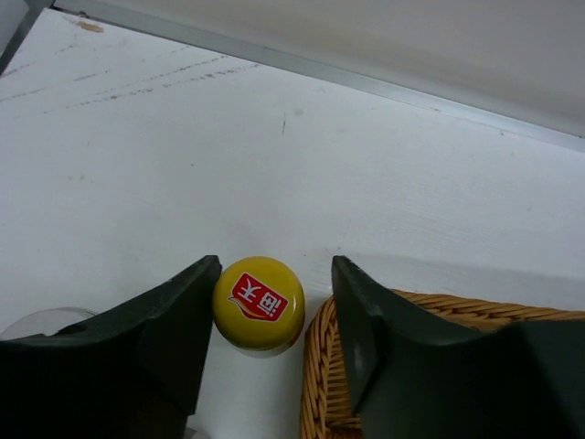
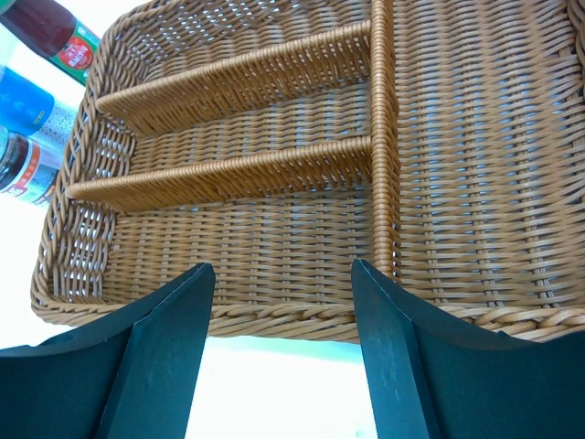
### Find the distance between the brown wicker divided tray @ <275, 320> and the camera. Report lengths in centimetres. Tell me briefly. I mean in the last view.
Somewhere near 18.4 cm.

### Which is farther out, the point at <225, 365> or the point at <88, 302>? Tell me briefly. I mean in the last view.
The point at <88, 302>, by depth.

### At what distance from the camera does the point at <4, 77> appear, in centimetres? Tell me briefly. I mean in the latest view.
About 36.4 cm from the camera.

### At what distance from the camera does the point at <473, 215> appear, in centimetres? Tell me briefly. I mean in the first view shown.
About 34.1 cm.

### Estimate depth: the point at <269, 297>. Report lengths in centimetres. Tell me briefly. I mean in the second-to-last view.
Depth: 12.5 cm.

